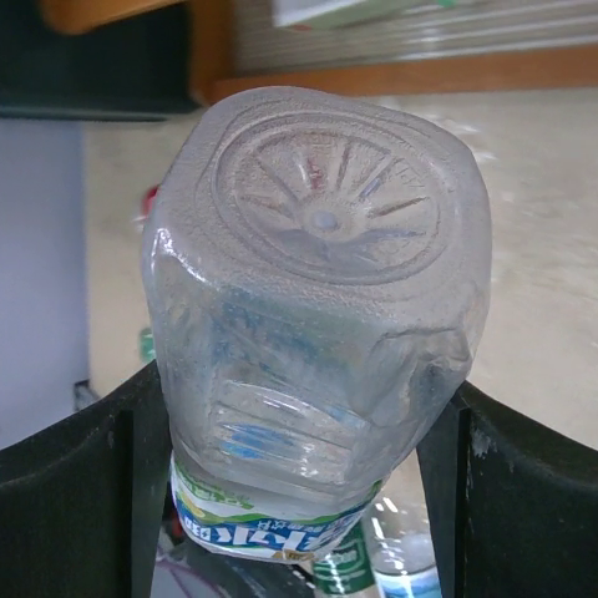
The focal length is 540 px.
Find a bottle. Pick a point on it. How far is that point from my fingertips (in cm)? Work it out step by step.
Where the fingertips would meet: pixel (296, 363), depth ≈ 15.0 cm
Bottle: pixel (315, 252), depth ≈ 9.4 cm
Ahead = object depth - fingertip depth = 9.4 - 15.0 = -5.6 cm
Right of the fingertips ≈ 0.4 cm
Down from the fingertips ≈ -2.5 cm
Distance = √(ahead² + right² + down²) = √((-5.6)² + 0.4² + (-2.5)²) = 6.1 cm
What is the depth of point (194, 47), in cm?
49.8
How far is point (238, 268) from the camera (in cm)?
8.8
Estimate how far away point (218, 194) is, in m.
0.097
